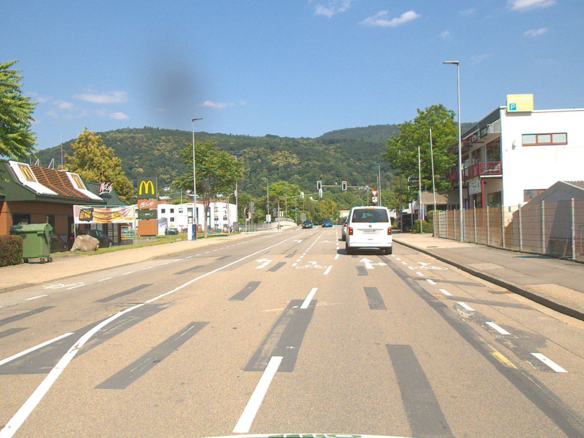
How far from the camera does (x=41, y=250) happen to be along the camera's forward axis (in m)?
21.8

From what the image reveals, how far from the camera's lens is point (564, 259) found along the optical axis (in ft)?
54.0

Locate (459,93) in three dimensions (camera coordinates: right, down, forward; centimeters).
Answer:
(889, -634, 3136)

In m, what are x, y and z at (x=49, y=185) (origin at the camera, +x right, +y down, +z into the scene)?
(-15.43, -2.00, 37.30)

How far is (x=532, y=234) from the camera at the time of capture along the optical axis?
2073 cm

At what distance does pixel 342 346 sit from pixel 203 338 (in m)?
1.79

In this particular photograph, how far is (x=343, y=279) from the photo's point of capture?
1434 cm

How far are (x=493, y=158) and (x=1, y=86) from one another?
37.8 m

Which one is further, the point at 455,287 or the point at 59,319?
the point at 455,287

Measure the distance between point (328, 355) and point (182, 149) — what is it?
48993 mm

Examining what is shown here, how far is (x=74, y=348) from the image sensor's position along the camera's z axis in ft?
23.4

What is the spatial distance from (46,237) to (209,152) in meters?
33.4

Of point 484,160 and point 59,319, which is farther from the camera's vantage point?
point 484,160

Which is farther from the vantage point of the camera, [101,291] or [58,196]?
[58,196]

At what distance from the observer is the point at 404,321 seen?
8.70 meters

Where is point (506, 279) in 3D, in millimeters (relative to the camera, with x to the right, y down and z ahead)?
(4871, 1298, 13467)

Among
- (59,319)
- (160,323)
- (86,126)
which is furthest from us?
(86,126)

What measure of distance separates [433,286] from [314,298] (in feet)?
10.6

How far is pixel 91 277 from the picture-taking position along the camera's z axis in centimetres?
1771

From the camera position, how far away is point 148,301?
11.5 metres

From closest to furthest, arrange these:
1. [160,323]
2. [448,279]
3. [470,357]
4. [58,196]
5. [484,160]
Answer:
[470,357] → [160,323] → [448,279] → [58,196] → [484,160]

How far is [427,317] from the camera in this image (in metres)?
9.12

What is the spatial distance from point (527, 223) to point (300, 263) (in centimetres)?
854
